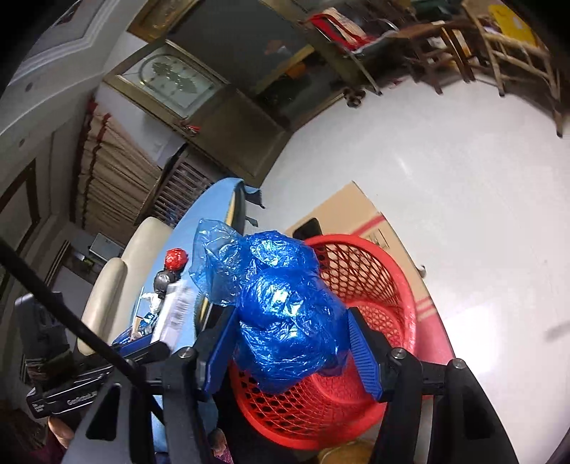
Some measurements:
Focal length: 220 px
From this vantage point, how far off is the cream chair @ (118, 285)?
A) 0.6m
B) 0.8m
B
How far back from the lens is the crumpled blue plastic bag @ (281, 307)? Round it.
0.1m
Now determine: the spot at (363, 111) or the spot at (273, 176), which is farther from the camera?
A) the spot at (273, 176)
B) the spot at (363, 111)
A
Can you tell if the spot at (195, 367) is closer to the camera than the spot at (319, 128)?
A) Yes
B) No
A
